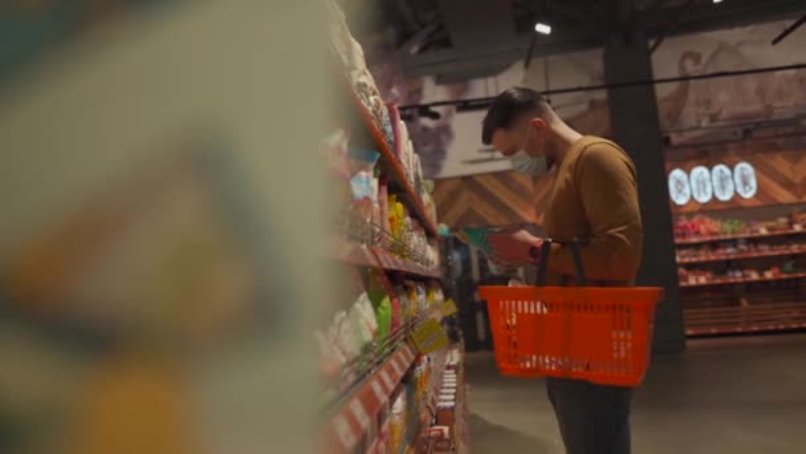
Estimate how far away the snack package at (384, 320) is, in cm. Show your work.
Edge pixels: (383, 297), (385, 336)
Real size ≈ 10.7 cm
Size in pixels = √((385 - 383)² + (336 - 297)²) = 39 px
Focal length ≈ 540 px
Depth = focal length × real size / size in pixels = 540 × 10.7 / 39 = 148.2 cm
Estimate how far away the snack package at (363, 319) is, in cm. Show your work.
Edge pixels: (358, 295), (370, 342)
Real size ≈ 10.6 cm
Size in pixels = √((370 - 358)² + (342 - 295)²) = 49 px
Depth = focal length × real size / size in pixels = 540 × 10.6 / 49 = 116.8 cm
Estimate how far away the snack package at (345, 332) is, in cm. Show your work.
Edge pixels: (339, 312), (350, 359)
Real size ≈ 8.6 cm
Size in pixels = √((350 - 339)² + (359 - 312)²) = 48 px
Depth = focal length × real size / size in pixels = 540 × 8.6 / 48 = 96.8 cm
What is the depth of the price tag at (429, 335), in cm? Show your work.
Edge pixels: (411, 342), (445, 328)
Real size ≈ 12.6 cm
Size in pixels = √((445 - 411)² + (342 - 328)²) = 37 px
Depth = focal length × real size / size in pixels = 540 × 12.6 / 37 = 183.9 cm
